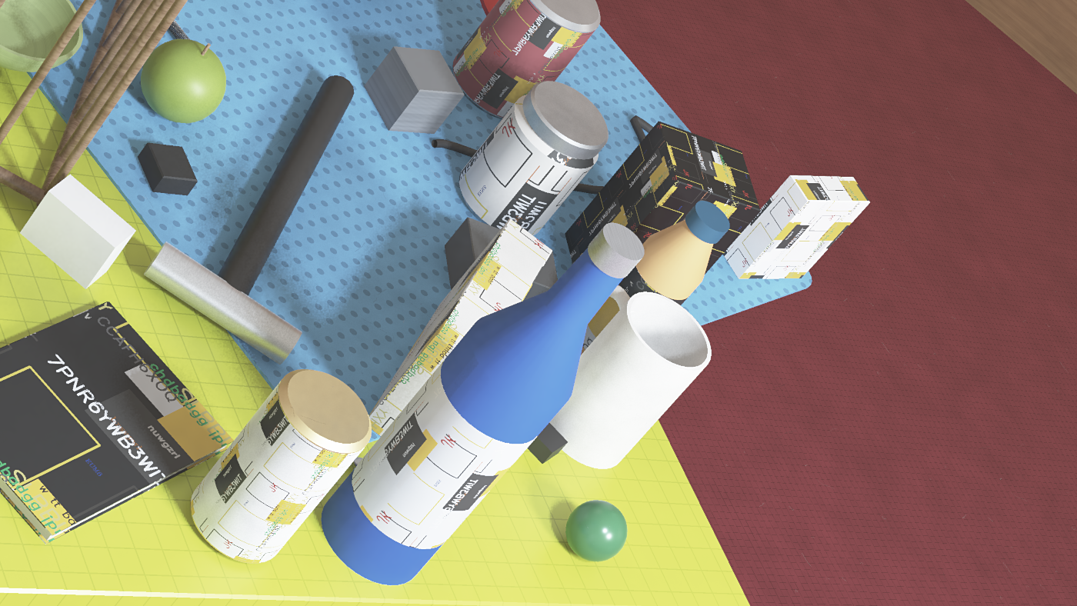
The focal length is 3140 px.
Could you tell me how far apart the ball located at (596, 531) and the mug located at (630, 377) really are? [m]
Somewhere around 0.12 m.
Estimate how far from the lens the ball located at (596, 531) is. [m]
I'd say 2.15 m.
I'd like to know which is nearer the camera: the spot at pixel (962, 17) or the spot at pixel (522, 98).
The closer one is the spot at pixel (522, 98).
How distant is the spot at pixel (44, 291) from the can located at (521, 49)? [m]
The distance is about 0.53 m.
How far is the block located at (414, 90) from me, looking through this camera? [m]
2.37 m, roughly.
